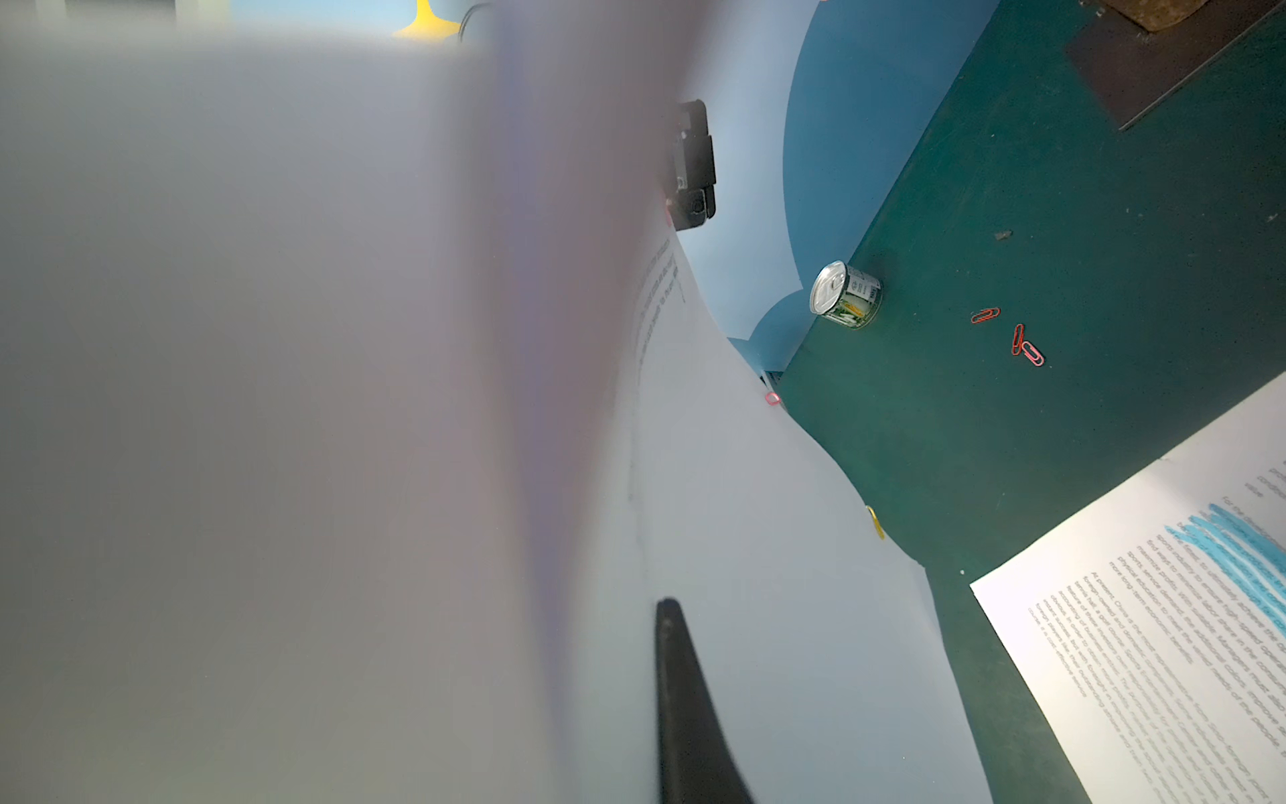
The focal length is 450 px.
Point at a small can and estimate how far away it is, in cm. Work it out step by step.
Location: (846, 299)
Edges: (815, 282), (878, 308)
Size in pixels = √((878 − 815)² + (308 − 282)²) = 68 px
Actual size ≈ 9.2 cm
Distance from the camera = focal length × actual size / size in pixels = 450 × 9.2 / 68 = 60.9 cm
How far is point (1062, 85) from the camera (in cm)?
45.3
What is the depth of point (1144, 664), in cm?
28.0
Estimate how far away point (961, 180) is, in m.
0.55
